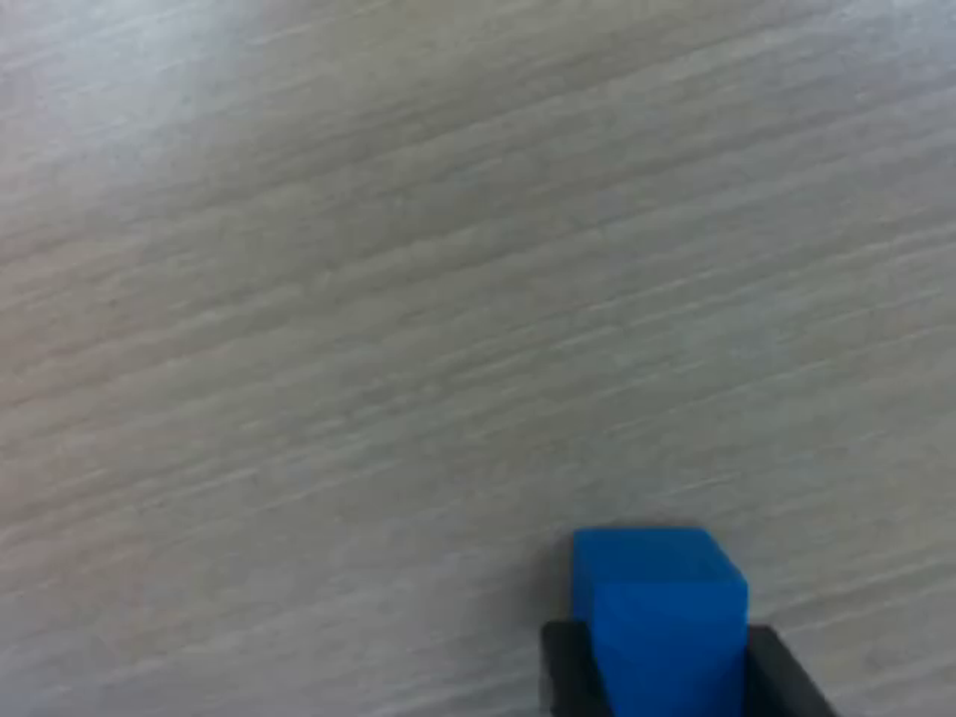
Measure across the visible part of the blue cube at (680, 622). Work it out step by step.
Physical span ~ 2.5 cm
Edge pixels: (586, 622), (746, 622)
Span in the image = 746 - 586 = 160 px
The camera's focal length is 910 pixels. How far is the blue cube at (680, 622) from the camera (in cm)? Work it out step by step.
Distance = focal length * physical span / span in the image = 910 * 2.5 / 160 = 14.2 cm
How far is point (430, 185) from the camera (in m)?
0.16
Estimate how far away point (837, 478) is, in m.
0.17
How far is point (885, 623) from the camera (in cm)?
18.0
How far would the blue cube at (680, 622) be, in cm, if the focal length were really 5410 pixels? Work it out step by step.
Distance = focal length * physical span / span in the image = 5410 * 2.5 / 160 = 84.5 cm
